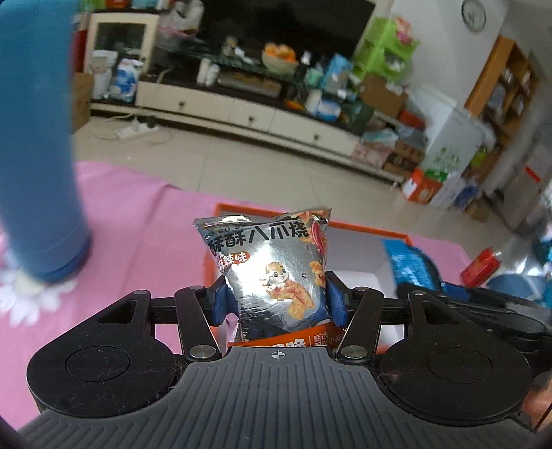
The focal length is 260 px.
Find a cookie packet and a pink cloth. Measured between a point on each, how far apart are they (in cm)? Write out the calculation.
Cookie packet: at (271, 264), depth ≈ 12.4 cm
Pink cloth: at (146, 244), depth ≈ 31.9 cm
Difference in the image plane ≈ 18.1 cm
Depth difference = 31.9 − 12.4 = 19.5 cm
Straight-line distance = √(difference in the image plane² + depth difference²) = √(18.1² + 19.5²) = 26.6 cm
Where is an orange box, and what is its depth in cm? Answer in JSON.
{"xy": [420, 187], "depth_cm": 169.5}
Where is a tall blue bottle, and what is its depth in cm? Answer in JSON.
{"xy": [60, 244], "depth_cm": 20.8}
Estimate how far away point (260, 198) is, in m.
1.18
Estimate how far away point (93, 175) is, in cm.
36.0
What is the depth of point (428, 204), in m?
1.86
